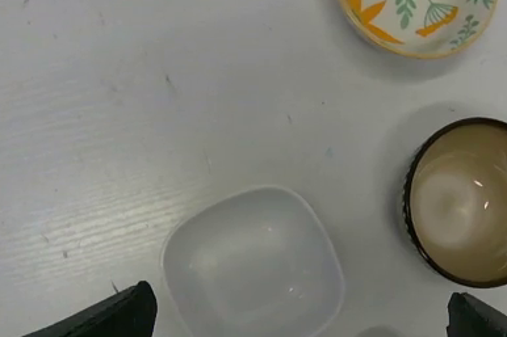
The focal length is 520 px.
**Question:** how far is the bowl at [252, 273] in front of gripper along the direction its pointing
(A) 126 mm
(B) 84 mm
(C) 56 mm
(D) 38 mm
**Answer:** A

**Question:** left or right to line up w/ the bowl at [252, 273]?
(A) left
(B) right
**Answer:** A

